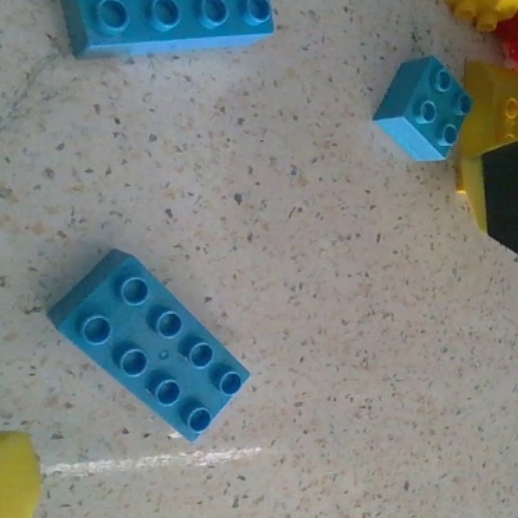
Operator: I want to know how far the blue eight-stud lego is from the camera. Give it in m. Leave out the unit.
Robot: 0.176
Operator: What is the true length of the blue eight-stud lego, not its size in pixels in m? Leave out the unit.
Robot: 0.065
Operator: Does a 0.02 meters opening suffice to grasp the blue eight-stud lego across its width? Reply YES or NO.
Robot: NO.
